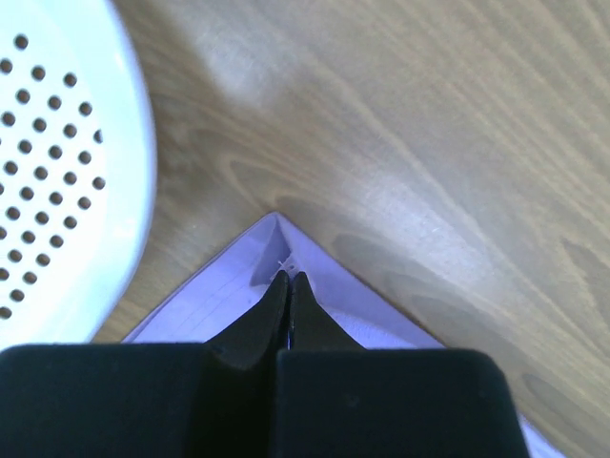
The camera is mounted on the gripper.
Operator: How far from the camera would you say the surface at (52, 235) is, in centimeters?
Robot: It's 17.3 centimeters away.
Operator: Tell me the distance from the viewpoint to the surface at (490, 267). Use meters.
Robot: Looks like 0.205 meters.
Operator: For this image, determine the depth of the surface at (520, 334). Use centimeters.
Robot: I'd say 22.1 centimeters.
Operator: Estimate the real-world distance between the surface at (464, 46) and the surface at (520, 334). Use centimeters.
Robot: ~16.4 centimeters
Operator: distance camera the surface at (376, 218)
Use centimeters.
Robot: About 19.0 centimeters.
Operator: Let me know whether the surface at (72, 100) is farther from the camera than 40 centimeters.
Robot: No.
